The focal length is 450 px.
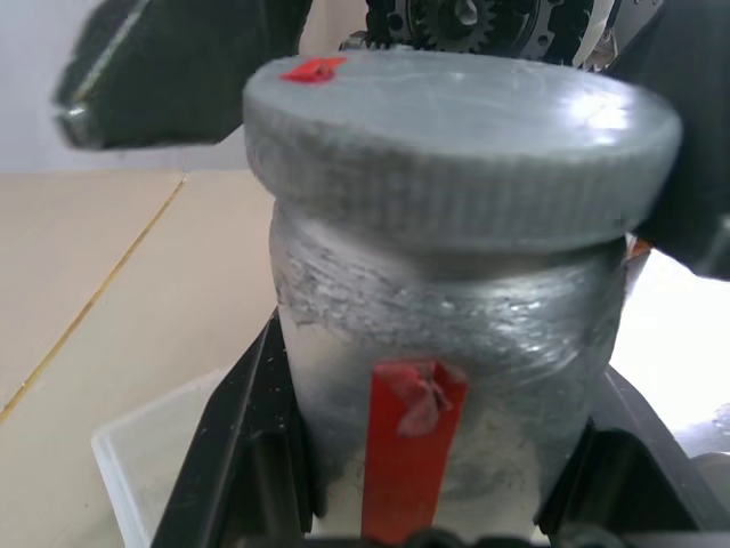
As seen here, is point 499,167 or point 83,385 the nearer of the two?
point 499,167

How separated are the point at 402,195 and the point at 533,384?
28 mm

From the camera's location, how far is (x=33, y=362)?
0.310 m

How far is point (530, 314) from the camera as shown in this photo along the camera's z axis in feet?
0.175

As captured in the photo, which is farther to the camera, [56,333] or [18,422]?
[56,333]

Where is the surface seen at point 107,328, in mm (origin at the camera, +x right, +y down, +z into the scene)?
(-198, 40, 340)

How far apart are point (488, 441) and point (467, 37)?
9.0cm

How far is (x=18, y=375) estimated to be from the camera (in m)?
0.300

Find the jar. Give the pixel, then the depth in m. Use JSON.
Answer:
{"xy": [444, 344], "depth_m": 0.053}

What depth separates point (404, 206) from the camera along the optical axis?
0.165ft

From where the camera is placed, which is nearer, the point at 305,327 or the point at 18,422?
the point at 305,327

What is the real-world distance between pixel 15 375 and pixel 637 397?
0.367 m

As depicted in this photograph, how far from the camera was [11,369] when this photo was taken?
0.305 meters

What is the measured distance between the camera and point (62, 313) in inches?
13.98

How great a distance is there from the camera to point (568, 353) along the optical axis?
55 millimetres

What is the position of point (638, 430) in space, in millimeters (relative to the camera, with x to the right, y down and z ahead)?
(37, 21, 61)

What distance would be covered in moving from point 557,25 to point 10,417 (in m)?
0.342

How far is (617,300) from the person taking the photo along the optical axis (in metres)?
0.058
